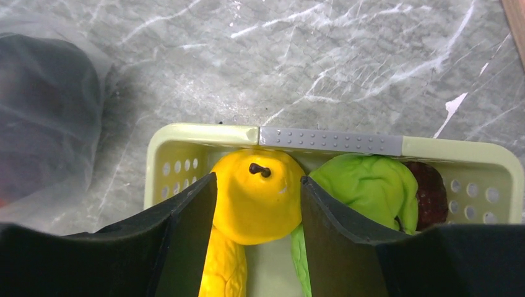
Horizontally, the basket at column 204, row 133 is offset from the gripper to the left.
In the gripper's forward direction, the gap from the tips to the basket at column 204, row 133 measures 2.3 centimeters.
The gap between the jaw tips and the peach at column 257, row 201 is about 1.4 centimeters.
